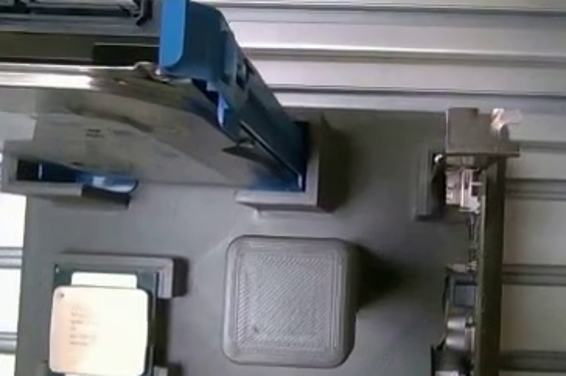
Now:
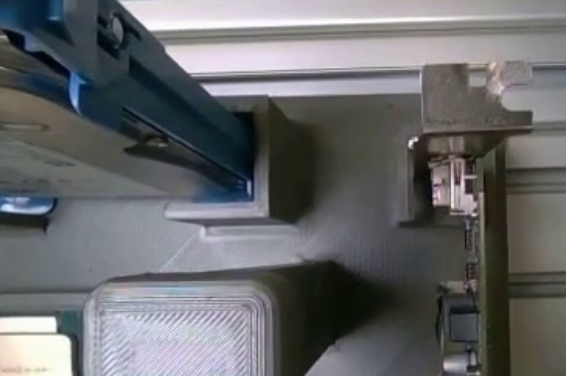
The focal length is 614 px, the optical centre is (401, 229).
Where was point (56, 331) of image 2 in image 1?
[136, 287]
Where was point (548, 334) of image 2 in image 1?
[532, 315]
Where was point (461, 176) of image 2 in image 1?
[469, 182]
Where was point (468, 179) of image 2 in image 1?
[474, 185]
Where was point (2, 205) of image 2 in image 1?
[93, 182]
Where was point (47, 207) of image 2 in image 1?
[130, 187]
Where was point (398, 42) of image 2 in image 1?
[424, 68]
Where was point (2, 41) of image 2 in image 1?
[187, 82]
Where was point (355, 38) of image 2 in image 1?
[389, 63]
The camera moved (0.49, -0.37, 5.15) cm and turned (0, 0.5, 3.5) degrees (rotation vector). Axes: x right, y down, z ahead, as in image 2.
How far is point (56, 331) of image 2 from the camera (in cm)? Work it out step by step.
In image 1: (136, 287)
Lens distortion: small
Corrected for the turn = (136, 287) rotated by (0, -0.5, -3.5) degrees = (134, 304)
Shift in x = 134 − 56 = 78 px
Pixels from centre = 134 − 401 = -267 px
Depth = (focal length × move right − pixels from centre × move ahead) / shift = (614 × 0.49 − (-267) × 5.15) / 78 = (300.86 − (-1375.05)) / 78 = 1675.91 / 78 = 21.5 cm
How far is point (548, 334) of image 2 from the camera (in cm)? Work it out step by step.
In image 1: (532, 315)
Lens distortion: small
Corrected for the turn = (532, 315) rotated by (0, -0.5, -3.5) degrees = (531, 307)
Shift in y = 307 − 334 = -27 px
Pixels from centre = 307 − 229 = 78 px
Depth = (focal length × move down − pixels from centre × move ahead) / shift = (614 × (-0.37) − 78 × 5.15) / (-27) = (-227.18 − 401.7) / (-27) = -628.88 / (-27) = 23.3 cm
